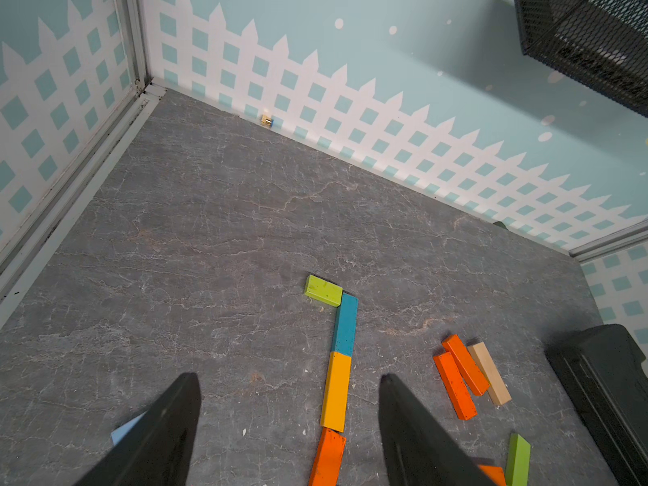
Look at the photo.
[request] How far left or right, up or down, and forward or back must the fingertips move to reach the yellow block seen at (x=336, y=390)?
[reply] 6.8 centimetres right / 26.1 centimetres down / 18.3 centimetres forward
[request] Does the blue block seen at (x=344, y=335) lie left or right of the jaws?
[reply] right
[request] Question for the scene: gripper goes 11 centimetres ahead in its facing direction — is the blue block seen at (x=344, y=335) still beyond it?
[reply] yes
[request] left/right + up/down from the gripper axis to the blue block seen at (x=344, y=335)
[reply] 8.8 centimetres right / 22.7 centimetres down
